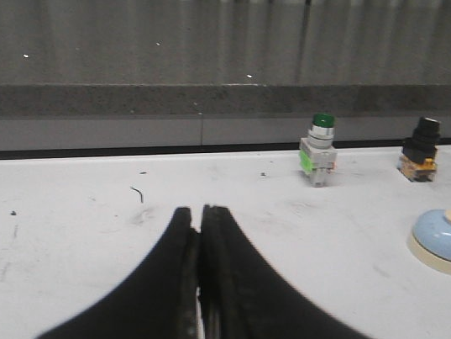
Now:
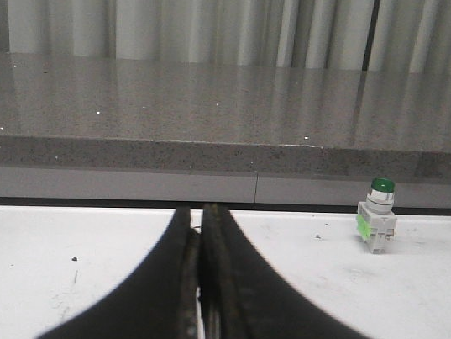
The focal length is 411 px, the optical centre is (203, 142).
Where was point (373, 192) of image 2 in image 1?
[314, 127]
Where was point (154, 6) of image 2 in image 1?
out of view
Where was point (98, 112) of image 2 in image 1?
[26, 55]
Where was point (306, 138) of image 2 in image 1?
[250, 76]
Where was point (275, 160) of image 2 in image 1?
[220, 100]
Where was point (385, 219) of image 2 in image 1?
[326, 153]
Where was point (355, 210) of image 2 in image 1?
[298, 146]
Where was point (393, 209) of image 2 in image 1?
[333, 144]
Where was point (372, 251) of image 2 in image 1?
[314, 184]
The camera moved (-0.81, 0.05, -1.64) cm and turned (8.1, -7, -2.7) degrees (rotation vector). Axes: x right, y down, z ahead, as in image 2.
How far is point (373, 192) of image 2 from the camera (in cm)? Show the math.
In image 1: (314, 127)
Lens distortion: small
Without the rotation = (314, 127) rotated by (-8.1, 7, 2.7) degrees = (370, 193)
Disparity in x = 370 - 373 = -3 px, too small to triangulate
Depth: about 45.2 cm
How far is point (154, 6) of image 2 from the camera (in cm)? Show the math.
In image 1: out of view, so can't triangulate
Depth: about 106.7 cm
